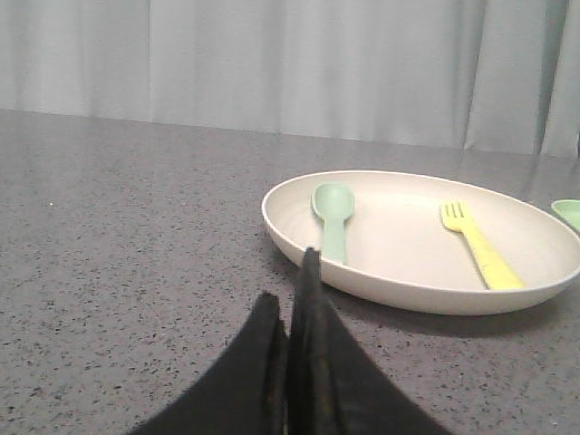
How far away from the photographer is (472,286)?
0.361 m

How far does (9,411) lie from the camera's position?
232 mm

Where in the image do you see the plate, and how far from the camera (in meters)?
[421,290], 0.293 meters

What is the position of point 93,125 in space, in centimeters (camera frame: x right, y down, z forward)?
(-25.9, -12.1, 72.8)

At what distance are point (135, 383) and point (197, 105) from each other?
1.832ft

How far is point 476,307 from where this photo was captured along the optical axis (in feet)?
0.986

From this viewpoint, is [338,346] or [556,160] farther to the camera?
[556,160]

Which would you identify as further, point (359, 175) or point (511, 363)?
point (359, 175)

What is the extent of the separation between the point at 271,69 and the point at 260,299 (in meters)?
0.656

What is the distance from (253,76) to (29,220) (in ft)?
1.331

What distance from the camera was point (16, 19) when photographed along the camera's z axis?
2.382 feet

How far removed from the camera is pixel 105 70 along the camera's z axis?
74.4cm

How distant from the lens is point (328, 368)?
0.287ft

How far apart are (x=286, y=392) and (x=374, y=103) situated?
685 mm

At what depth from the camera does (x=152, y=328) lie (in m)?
0.294

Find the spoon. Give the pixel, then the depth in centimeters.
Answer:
(334, 215), 43.0 centimeters

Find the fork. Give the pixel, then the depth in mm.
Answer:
(479, 247), 399 mm

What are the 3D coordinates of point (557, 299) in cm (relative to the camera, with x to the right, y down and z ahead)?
(17.6, 5.4, 36.1)

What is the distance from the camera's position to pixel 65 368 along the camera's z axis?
259 mm

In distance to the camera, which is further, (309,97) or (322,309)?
(309,97)
